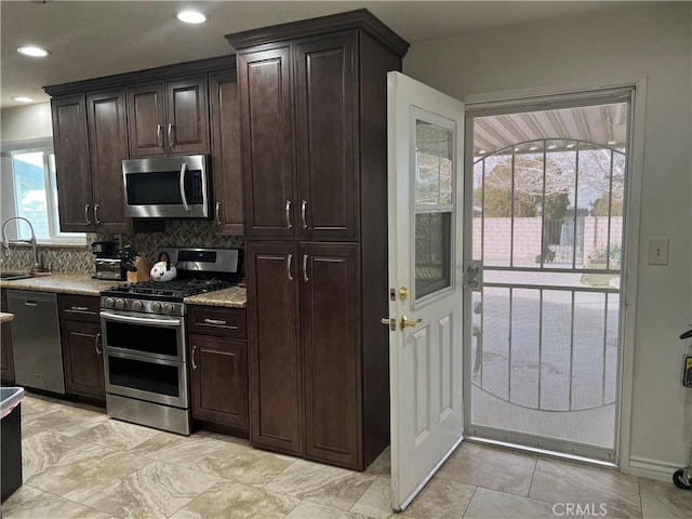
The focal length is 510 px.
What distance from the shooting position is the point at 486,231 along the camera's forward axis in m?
3.01

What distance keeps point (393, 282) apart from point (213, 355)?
139cm

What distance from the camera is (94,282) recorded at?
3936mm

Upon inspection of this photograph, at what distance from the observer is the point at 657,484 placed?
257 cm

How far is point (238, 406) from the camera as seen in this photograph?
3.06 metres

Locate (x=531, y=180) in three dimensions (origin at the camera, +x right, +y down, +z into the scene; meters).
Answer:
(1.05, -0.45, 2.88)

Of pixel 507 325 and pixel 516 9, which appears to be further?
pixel 507 325

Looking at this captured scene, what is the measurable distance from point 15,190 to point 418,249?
14.6 ft

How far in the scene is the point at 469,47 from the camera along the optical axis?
2.84m

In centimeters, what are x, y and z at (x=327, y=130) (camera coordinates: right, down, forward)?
(-10, -66, 259)

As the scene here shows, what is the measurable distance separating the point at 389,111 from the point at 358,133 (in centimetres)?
36

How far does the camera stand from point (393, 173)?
7.18 ft

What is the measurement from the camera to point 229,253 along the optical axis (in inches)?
142

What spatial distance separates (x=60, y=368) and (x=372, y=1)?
3.31 m

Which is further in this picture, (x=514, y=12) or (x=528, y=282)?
(x=528, y=282)

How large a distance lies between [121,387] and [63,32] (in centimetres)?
219

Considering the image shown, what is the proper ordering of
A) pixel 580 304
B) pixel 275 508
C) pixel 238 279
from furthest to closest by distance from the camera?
1. pixel 238 279
2. pixel 580 304
3. pixel 275 508

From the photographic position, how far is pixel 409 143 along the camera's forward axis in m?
2.27

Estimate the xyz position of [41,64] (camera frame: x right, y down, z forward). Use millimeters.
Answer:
(-1977, -1268, 3305)

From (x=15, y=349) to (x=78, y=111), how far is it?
191 cm

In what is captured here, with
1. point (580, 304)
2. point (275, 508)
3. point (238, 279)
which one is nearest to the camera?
point (275, 508)

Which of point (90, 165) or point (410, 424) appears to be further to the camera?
point (90, 165)

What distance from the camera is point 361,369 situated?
2660mm
